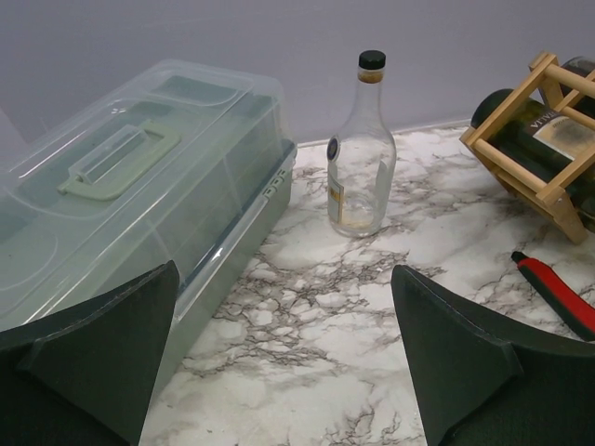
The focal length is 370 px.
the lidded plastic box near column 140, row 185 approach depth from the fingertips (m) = 0.159
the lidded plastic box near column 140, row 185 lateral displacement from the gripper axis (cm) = 13.8 to the left
